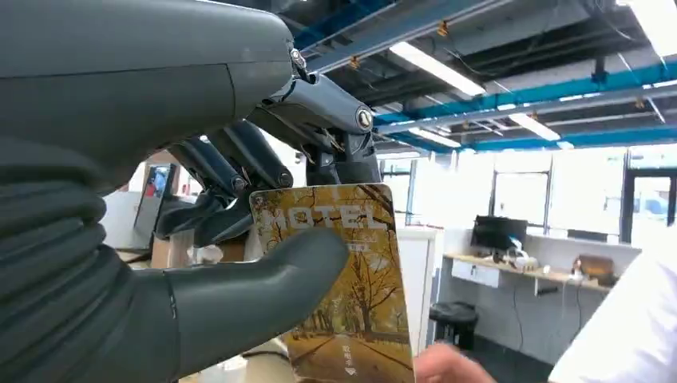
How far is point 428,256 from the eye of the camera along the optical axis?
0.519m

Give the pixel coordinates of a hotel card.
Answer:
(350, 303)
